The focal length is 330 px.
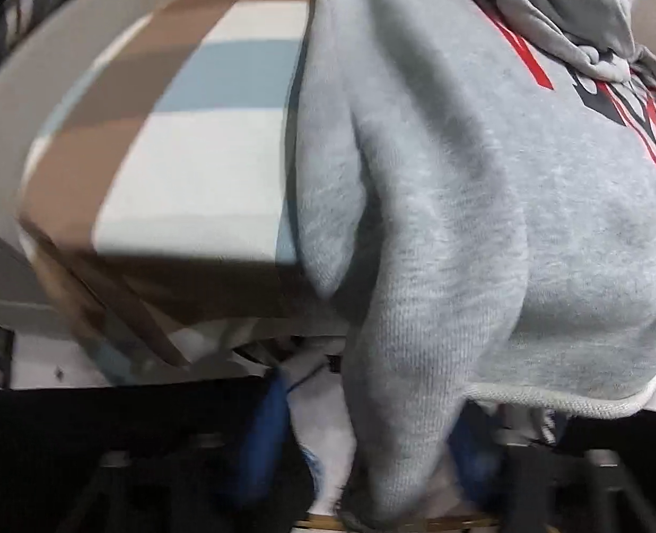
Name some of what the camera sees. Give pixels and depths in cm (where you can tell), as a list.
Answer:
- grey sweatshirt (491,188)
- checked cover (189,134): 8.8 cm

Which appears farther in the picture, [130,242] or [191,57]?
[191,57]

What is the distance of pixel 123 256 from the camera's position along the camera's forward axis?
7.7cm

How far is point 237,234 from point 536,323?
8.3 centimetres

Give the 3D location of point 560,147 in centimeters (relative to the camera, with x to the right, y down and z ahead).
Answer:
(8.5, -4.8, 9.4)

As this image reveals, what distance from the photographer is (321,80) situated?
0.302 ft

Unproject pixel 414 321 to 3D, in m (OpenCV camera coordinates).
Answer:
(0.018, 0.012, 0.067)

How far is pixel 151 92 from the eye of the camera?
96 mm

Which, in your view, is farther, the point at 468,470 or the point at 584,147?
the point at 584,147

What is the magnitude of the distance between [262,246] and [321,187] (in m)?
0.021

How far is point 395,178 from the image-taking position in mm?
78

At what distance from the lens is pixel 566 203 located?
0.268 ft

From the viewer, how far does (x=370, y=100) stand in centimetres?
9.2

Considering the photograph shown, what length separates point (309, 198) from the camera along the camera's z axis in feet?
0.258

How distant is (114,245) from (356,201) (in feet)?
0.217

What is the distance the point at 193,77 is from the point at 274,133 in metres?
0.048

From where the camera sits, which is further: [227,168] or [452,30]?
[452,30]

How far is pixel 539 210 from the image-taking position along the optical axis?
81mm
